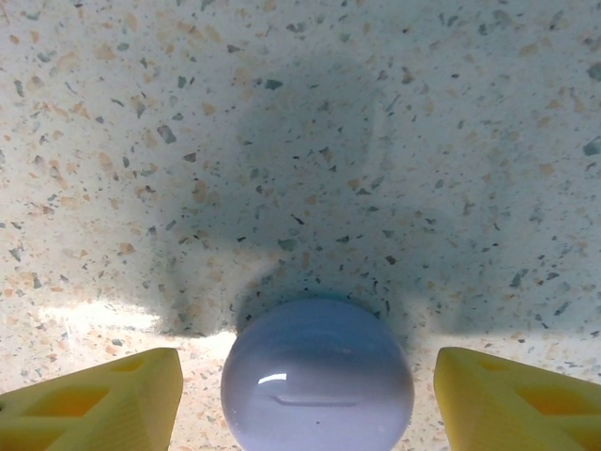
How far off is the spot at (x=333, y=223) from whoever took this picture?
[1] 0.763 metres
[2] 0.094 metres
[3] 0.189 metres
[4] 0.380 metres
2
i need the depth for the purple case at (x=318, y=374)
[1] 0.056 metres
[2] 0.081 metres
2
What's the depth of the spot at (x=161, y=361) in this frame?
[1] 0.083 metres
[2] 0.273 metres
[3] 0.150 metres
1
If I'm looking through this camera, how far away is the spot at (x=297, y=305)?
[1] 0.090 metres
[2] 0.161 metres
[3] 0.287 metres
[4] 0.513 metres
1
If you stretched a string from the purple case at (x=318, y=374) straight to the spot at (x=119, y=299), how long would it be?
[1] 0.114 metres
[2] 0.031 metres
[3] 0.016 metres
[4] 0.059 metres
4
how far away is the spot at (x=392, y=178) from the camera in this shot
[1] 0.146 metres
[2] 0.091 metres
2
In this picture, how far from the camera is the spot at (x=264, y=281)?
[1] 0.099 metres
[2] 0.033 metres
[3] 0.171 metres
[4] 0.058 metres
1
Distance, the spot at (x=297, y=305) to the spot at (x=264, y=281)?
0.014 metres
